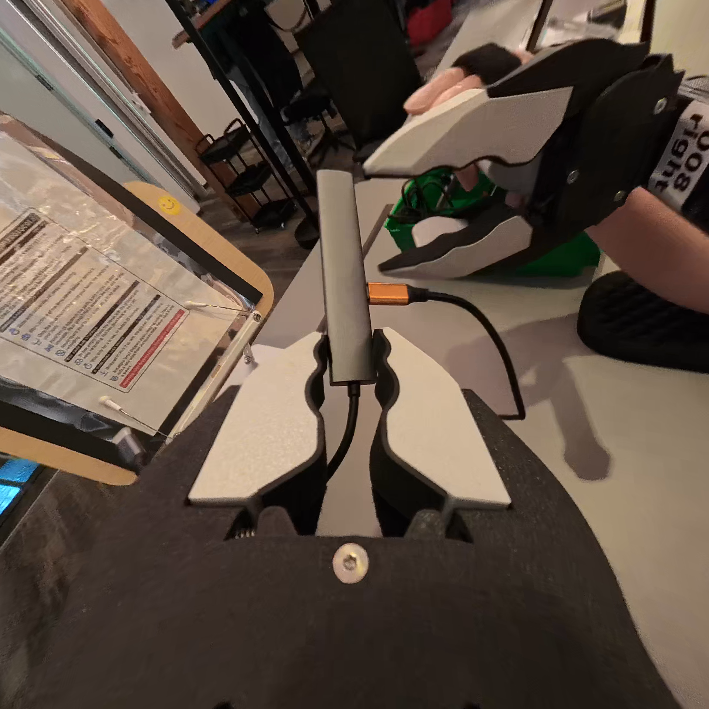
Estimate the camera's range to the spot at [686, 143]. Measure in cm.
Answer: Roughly 14.0 centimeters
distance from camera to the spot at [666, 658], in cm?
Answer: Roughly 22.0 centimeters
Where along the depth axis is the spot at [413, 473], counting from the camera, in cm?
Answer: Roughly 6.8 centimeters
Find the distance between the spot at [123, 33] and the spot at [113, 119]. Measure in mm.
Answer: Roughly 1366 millimeters
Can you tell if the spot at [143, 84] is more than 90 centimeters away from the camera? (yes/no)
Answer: Yes
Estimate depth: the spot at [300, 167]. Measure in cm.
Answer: Roughly 243.1 centimeters
